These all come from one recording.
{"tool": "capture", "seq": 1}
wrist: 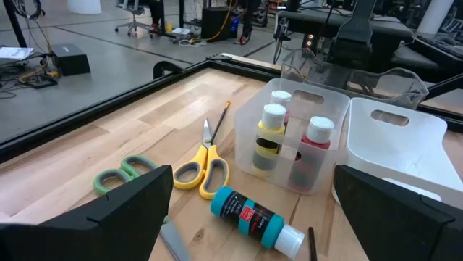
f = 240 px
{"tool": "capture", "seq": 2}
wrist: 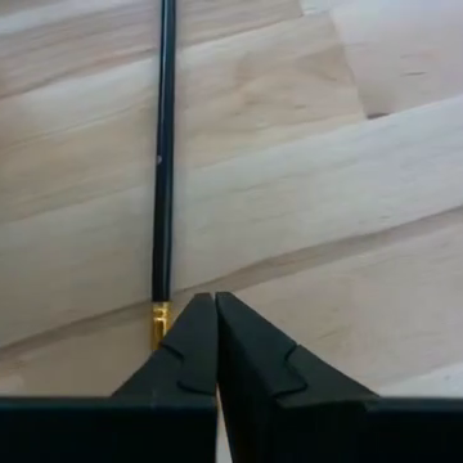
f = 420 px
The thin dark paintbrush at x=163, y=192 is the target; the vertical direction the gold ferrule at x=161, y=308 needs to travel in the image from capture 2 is up.
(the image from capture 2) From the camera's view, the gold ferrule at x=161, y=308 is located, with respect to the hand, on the left.
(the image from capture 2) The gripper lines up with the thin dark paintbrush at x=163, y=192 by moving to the left.
